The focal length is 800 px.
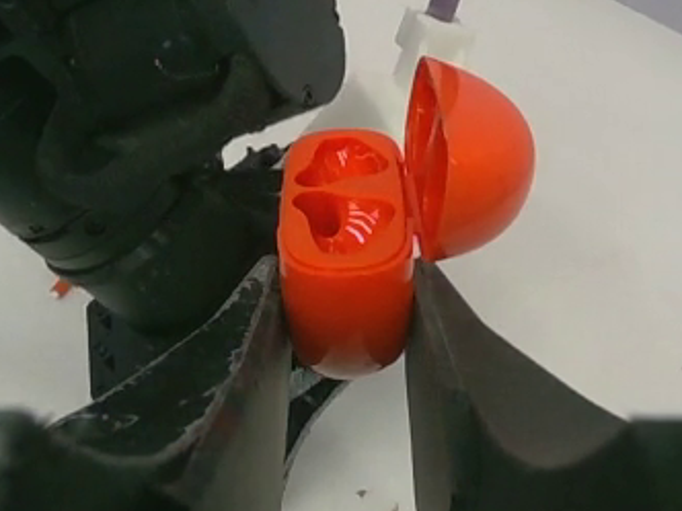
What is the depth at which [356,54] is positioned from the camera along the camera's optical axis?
577 mm

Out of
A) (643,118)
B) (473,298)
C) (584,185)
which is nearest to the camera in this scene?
(473,298)

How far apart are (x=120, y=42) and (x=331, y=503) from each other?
0.761ft

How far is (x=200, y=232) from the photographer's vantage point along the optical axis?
0.809 feet

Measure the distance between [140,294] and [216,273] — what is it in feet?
0.079

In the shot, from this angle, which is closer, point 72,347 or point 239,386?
point 239,386

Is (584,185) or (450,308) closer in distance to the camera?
(450,308)

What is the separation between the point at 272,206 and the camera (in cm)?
27.2

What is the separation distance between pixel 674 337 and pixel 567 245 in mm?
77

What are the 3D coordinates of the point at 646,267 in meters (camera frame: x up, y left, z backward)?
(-0.007, -0.173, -0.452)

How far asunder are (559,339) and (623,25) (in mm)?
340

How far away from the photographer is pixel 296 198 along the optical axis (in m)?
0.129

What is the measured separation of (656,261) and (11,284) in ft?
1.154

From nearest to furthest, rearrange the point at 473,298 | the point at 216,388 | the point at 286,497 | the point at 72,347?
the point at 216,388
the point at 286,497
the point at 72,347
the point at 473,298

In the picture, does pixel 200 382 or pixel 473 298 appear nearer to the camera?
pixel 200 382

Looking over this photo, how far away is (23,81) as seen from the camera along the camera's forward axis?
20.0 centimetres

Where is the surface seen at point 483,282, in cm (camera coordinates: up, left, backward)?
(-1.4, -7.8, -43.6)

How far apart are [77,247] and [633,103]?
448 mm

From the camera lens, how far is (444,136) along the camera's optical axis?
0.114 m

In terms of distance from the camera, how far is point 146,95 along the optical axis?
7.28 inches

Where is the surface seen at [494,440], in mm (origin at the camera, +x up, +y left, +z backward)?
(-15, -13, -68)

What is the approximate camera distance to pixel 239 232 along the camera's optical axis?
25.9 centimetres

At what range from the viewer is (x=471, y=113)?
11.7 centimetres
